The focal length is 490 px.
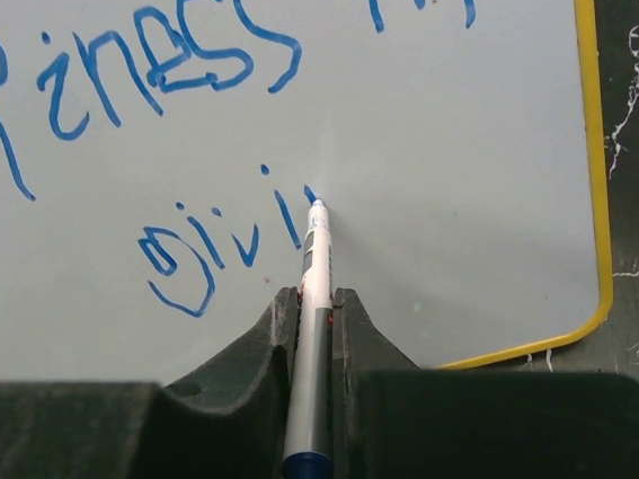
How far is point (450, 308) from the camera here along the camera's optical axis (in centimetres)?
22.6

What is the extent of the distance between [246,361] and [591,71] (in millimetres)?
155

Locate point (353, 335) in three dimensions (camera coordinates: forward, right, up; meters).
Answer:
(0.101, 0.007, -0.020)

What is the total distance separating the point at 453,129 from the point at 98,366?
0.691 ft

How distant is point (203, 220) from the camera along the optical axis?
21.0 centimetres

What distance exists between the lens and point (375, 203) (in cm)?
20.0

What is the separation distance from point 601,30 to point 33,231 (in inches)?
14.30

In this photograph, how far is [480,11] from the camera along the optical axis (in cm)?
15.9

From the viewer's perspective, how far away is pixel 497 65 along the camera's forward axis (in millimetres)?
167

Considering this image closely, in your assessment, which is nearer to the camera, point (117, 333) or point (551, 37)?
point (551, 37)

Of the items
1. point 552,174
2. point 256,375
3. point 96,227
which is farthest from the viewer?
point 96,227

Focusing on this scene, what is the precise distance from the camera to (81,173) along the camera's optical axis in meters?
0.20

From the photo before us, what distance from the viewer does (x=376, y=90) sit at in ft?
0.58

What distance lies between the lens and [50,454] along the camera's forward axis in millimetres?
32

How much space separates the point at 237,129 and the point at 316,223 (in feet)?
0.16

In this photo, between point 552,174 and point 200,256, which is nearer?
point 552,174

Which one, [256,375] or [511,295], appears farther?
[511,295]

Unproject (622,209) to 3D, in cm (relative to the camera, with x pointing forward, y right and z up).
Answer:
(27.3, 17.6, 1.8)

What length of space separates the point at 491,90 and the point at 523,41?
0.062ft

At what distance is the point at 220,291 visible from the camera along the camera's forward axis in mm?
228

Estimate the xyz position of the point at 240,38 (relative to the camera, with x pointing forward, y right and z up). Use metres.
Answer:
(0.171, -0.027, 0.069)

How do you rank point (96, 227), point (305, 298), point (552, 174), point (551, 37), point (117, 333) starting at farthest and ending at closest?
1. point (117, 333)
2. point (96, 227)
3. point (552, 174)
4. point (551, 37)
5. point (305, 298)

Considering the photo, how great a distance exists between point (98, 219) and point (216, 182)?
0.06 meters
